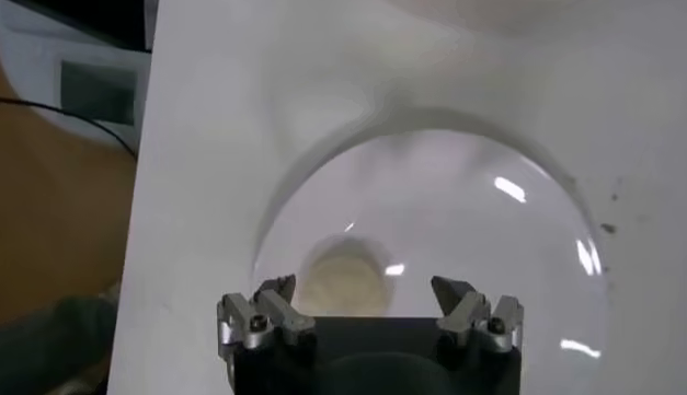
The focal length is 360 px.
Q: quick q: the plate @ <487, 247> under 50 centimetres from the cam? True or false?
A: True.
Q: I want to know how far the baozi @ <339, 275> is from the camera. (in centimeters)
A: 32.6 centimetres.
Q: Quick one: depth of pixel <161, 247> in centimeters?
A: 32.9 centimetres.
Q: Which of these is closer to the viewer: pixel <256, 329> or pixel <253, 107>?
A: Pixel <256, 329>.
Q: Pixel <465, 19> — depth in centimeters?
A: 33.0 centimetres.
